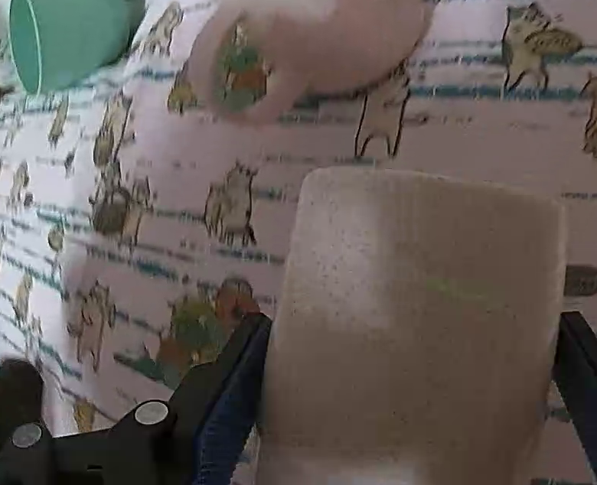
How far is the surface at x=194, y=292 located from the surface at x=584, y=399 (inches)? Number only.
7
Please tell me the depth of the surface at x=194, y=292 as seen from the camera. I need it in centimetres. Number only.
24
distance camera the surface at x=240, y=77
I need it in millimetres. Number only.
256
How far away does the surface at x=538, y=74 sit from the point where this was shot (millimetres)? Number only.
176
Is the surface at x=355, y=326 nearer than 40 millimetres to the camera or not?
No.
